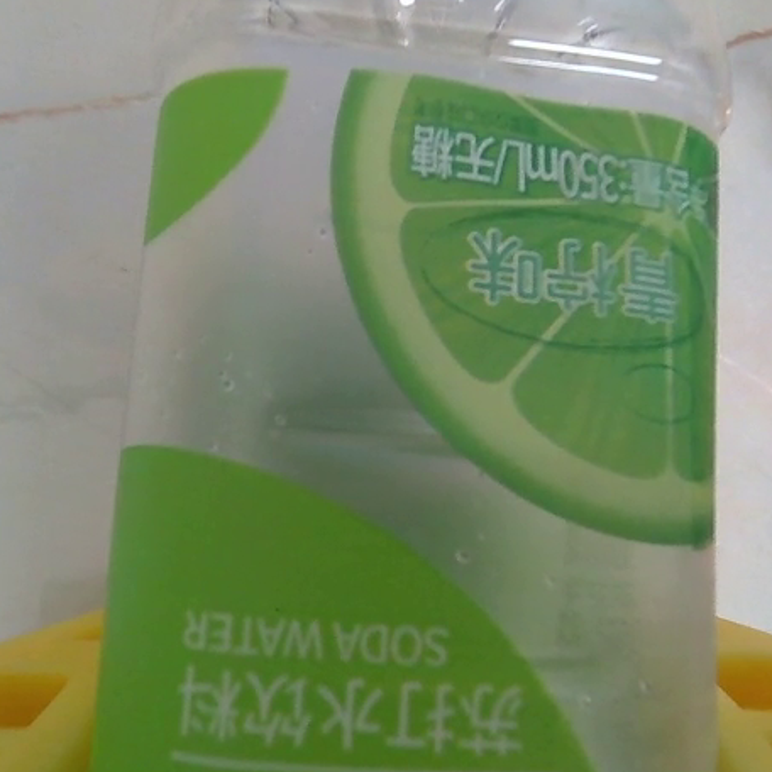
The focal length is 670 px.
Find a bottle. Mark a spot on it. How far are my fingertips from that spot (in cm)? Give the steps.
Where the fingertips would meet: pixel (379, 624), depth ≈ 9.4 cm
Bottle: pixel (413, 537), depth ≈ 5.2 cm
Forward = object depth − fingertip depth = 5.2 − 9.4 = -4.2 cm
Right of the fingertips ≈ 0.2 cm
Down from the fingertips ≈ -2.2 cm
Total distance = √(forward² + right² + down²) = √((-4.2)² + 0.2² + (-2.2)²) = 4.7 cm
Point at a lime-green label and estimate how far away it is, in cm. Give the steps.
Pixel: (527, 241)
Opposite edges: (520, 493), (525, 98)
Size in pixels = √((525 − 520)² + (493 − 98)²) = 395 px
Real size ≈ 3.3 cm
Depth = focal length × real size / size in pixels = 670 × 3.3 / 395 = 5.6 cm
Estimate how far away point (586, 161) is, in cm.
5.6
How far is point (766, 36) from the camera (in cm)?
12.7
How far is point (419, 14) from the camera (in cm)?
6.0
